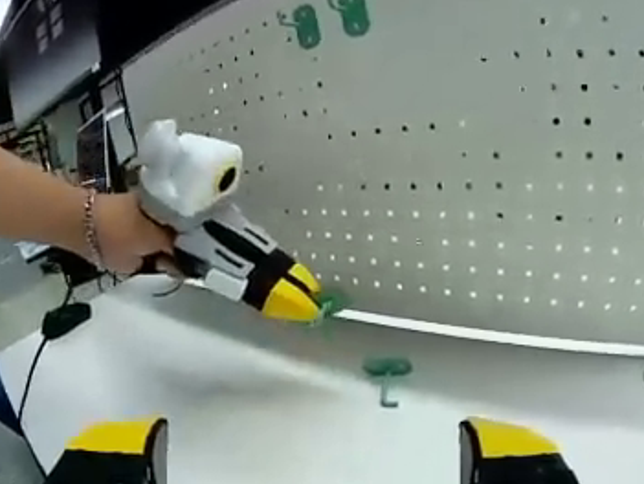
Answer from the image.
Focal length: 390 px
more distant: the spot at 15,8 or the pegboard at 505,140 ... spot at 15,8
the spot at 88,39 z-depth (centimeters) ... 59.6
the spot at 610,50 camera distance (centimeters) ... 19.7
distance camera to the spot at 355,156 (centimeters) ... 35.9
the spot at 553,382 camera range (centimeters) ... 27.3
